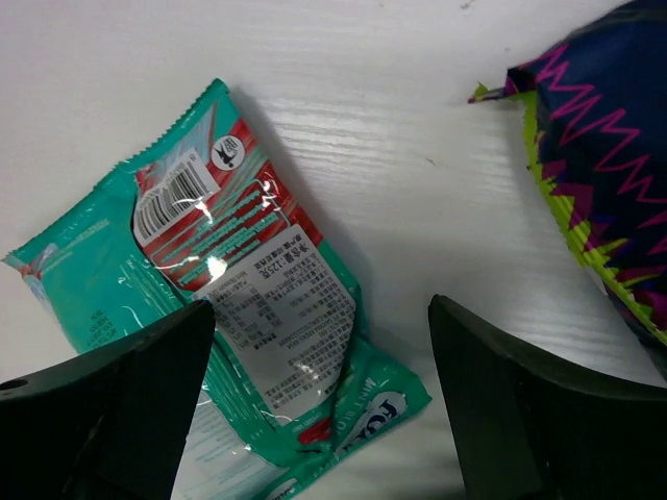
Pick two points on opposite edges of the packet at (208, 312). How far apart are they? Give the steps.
True size ≈ 13.8 cm
Opposite edges: (113, 170), (318, 475)
Apparent size = √((318 - 113)² + (475 - 170)²) = 367 px
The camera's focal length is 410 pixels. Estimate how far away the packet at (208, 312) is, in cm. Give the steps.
Distance = focal length × true size / apparent size = 410 × 13.8 / 367 = 15.4 cm
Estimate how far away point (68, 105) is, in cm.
16.8
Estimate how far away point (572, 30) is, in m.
0.114
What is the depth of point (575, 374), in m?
0.078
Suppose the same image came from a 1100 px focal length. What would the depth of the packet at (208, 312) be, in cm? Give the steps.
Distance = focal length × true size / apparent size = 1100 × 13.8 / 367 = 41.4 cm
